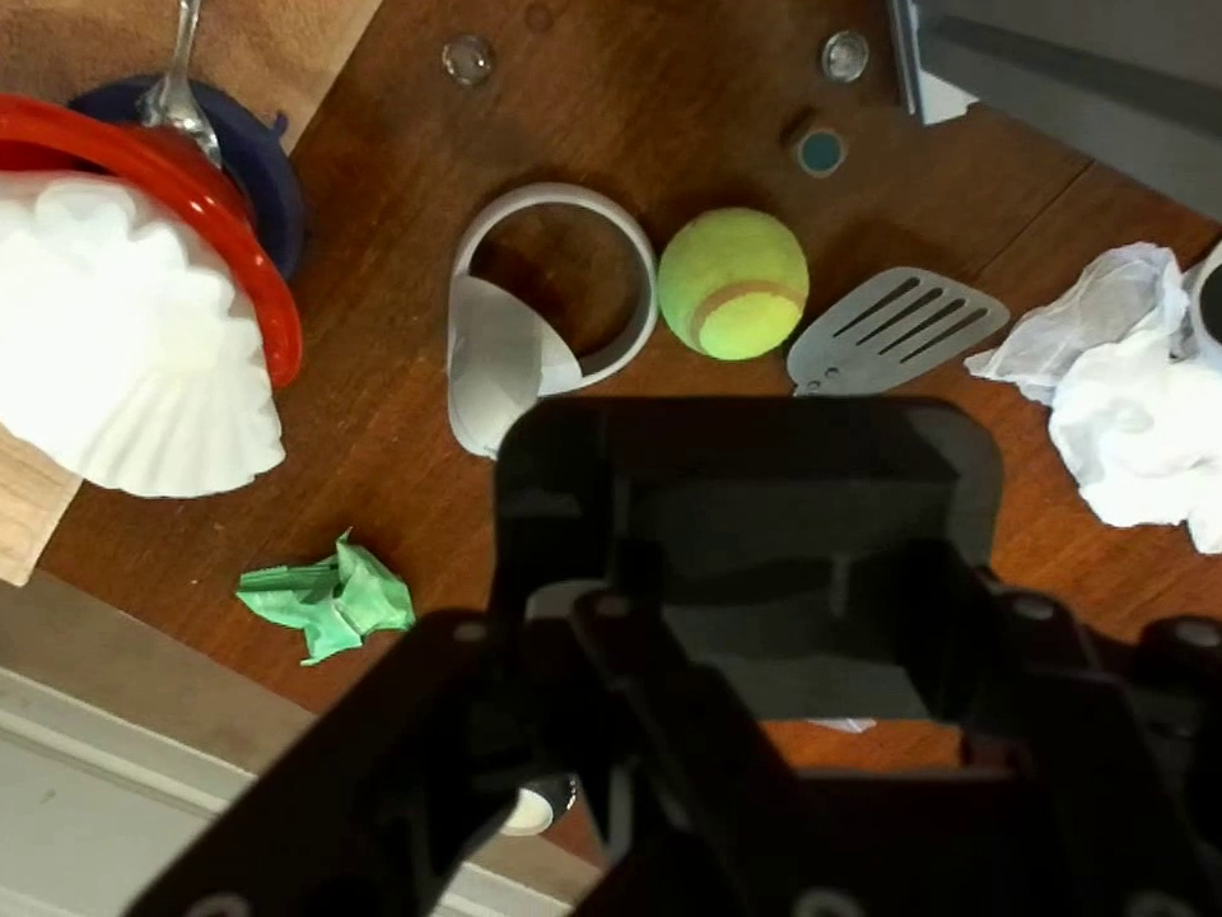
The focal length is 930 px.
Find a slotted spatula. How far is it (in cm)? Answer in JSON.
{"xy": [898, 334], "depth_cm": 42.0}
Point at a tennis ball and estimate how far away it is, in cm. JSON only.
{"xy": [733, 282], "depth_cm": 36.2}
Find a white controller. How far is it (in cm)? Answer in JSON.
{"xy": [493, 362], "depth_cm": 36.0}
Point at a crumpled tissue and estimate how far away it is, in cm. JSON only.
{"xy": [1158, 434], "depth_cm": 43.1}
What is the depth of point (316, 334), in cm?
45.5
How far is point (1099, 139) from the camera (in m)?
0.208
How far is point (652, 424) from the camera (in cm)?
16.6
